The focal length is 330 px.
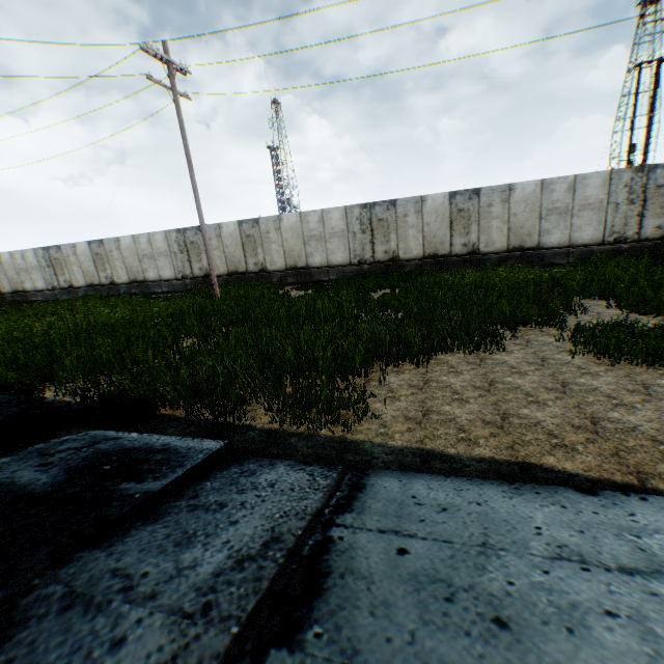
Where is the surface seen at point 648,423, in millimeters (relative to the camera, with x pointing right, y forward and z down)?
(3785, 3965, 1097)

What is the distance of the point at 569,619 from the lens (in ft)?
5.69

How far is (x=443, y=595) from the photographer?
6.29 ft

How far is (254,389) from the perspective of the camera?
5418mm

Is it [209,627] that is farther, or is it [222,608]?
[222,608]

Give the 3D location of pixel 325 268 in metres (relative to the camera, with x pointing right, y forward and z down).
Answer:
(-0.36, 17.73, -3.41)

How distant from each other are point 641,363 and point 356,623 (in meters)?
6.05

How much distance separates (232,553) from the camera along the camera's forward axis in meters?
2.32

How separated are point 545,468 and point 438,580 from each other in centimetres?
213

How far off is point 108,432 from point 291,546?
3.78 meters

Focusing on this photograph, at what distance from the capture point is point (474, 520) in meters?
2.67

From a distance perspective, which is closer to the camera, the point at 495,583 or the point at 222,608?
the point at 222,608

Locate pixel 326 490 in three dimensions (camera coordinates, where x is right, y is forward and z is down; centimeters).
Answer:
(-6, 324, 155)

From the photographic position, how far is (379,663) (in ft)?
5.01

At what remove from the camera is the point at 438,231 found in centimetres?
1574

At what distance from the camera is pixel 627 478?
3.22 metres

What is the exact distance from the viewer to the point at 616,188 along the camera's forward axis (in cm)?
1348

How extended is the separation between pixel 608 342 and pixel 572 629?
17.8 feet

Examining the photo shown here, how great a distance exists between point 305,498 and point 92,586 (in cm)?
161

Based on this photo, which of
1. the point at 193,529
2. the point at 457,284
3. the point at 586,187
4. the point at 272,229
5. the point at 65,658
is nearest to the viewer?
the point at 65,658

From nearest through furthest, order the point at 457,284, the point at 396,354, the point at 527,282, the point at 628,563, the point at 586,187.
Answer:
the point at 628,563
the point at 396,354
the point at 527,282
the point at 457,284
the point at 586,187

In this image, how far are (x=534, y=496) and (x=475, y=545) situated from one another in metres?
1.07

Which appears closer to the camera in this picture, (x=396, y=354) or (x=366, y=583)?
(x=366, y=583)
